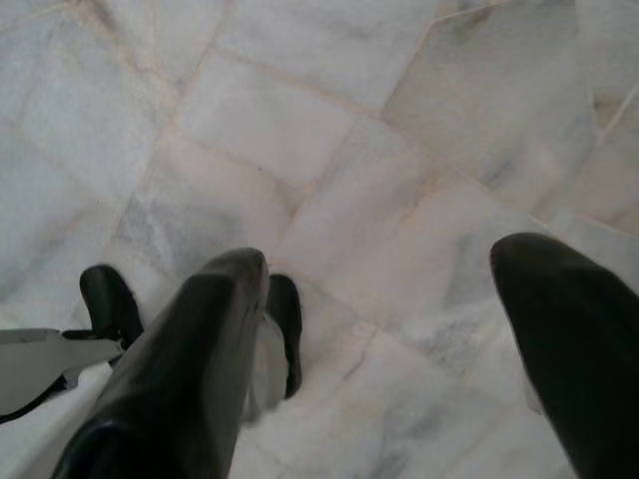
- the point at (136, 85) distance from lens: 63.1 cm
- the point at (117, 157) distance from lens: 64.8 cm
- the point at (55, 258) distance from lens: 68.1 cm
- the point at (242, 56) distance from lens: 61.4 cm
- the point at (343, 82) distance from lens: 60.5 cm
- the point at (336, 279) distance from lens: 63.6 cm
